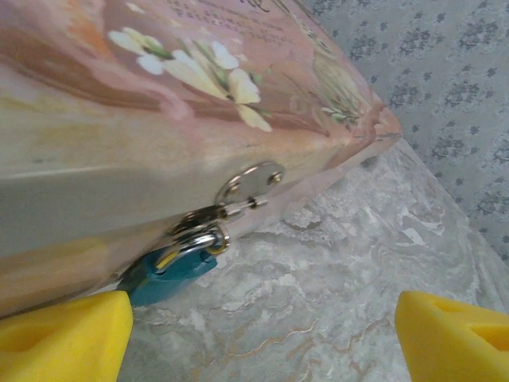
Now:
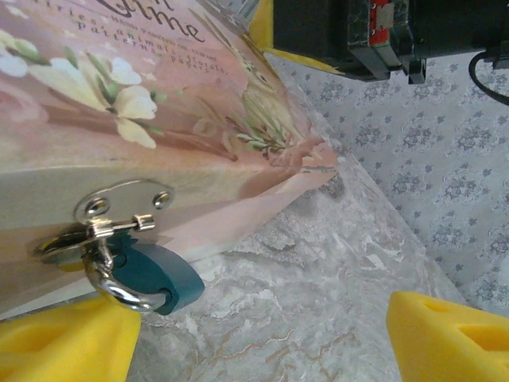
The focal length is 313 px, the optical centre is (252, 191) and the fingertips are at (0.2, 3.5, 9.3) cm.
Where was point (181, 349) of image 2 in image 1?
[185, 350]
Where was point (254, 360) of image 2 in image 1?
[272, 358]
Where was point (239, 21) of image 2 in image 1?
out of view
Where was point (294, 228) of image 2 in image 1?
[320, 203]
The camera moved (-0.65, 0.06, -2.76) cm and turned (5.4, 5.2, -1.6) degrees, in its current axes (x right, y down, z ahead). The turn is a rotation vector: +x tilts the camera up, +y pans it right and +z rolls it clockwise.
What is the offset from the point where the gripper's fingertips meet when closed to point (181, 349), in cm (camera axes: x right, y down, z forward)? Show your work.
Same point in image 1: (185, 350)
Lens distortion: small
Without the rotation = (185, 350) rotated by (-5.4, -5.2, 1.6) degrees = (145, 391)
Parallax in y = 391 - 349 = 42 px
Pixels from centre = 391 - 191 = 200 px
Depth = (focal length * move down - pixels from centre * move ahead) / parallax = (313 * 0.06 - 200 * (-2.76)) / 42 = (18.78 - (-552)) / 42 = 570.78 / 42 = 13.6 cm
Right of the camera = (x - centre x) * depth / focal length = (181 - 252) * 13.6 / 313 = -3.1 cm
Down from the camera = (y - centre y) * depth / focal length = (349 - 191) * 13.6 / 313 = 6.9 cm
Offset = (right, down, depth) - fingertips = (-3.1, 6.9, 13.6) - (0.2, 3.5, 9.3) = (-3.3, 3.4, 4.3) cm
Would closing now pinch that exact spot? no
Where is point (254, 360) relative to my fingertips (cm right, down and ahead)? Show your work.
Same point in image 1: (272, 358)
Lens distortion: small
Without the rotation = (272, 358) rotated by (-5.4, -5.2, 1.6) degrees = (239, 398)
Parallax in y = 398 - 360 = 38 px
Pixels from centre = 398 - 191 = 207 px
Depth = (focal length * move down - pixels from centre * move ahead) / parallax = (313 * 0.06 - 207 * (-2.76)) / 38 = (18.78 - (-571.32)) / 38 = 590.1 / 38 = 15.5 cm
Right of the camera = (x - centre x) * depth / focal length = (254 - 252) * 15.5 / 313 = 0.1 cm
Down from the camera = (y - centre y) * depth / focal length = (360 - 191) * 15.5 / 313 = 8.4 cm
Offset = (right, down, depth) - fingertips = (0.1, 8.4, 15.5) - (0.2, 3.5, 9.3) = (-0.1, 4.9, 6.2) cm
Would closing now pinch that exact spot? no
